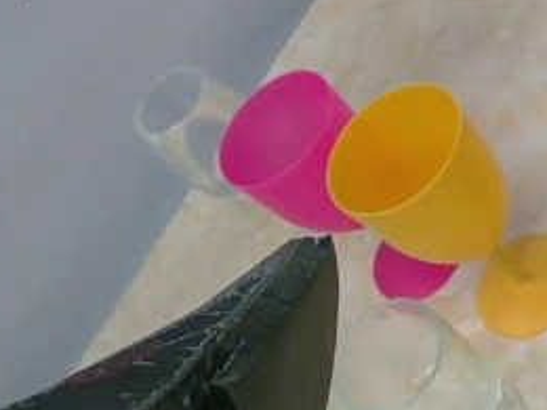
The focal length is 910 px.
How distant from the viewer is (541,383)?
537mm

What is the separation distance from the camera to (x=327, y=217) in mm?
563

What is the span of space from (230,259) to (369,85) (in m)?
0.186

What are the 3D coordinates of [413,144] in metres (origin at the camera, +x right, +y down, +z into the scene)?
(0.078, -0.034, 0.505)

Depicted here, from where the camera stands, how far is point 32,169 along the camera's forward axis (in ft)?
2.776

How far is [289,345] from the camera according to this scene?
0.392 feet

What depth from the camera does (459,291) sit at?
24.14 inches

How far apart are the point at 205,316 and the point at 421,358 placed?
1.302 ft

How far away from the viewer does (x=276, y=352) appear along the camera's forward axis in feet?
0.370

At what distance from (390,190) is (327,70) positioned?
34.8 centimetres

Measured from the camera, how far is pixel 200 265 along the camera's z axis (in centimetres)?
80.0

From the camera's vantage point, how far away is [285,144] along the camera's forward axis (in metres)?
0.573

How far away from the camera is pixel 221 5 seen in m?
0.925

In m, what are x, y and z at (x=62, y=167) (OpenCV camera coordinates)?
(-0.176, -0.035, 0.861)

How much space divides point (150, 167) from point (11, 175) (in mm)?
127

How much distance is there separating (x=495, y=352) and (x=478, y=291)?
46mm

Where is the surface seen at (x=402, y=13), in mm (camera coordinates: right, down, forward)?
(117, -173, 816)

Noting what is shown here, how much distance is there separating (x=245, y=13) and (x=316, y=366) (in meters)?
0.834
